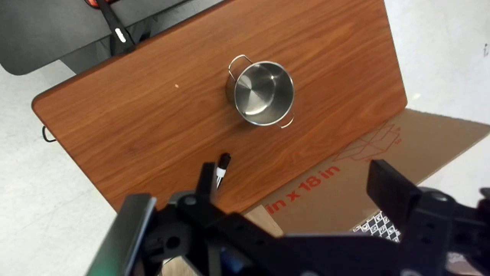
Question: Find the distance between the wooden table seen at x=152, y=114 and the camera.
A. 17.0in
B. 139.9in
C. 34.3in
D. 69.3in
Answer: A

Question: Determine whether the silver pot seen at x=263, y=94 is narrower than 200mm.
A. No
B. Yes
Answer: B

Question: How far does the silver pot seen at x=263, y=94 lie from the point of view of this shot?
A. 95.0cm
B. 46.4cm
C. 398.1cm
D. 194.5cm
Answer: B

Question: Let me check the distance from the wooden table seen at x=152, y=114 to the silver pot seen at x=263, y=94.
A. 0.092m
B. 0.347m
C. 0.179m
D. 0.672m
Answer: C

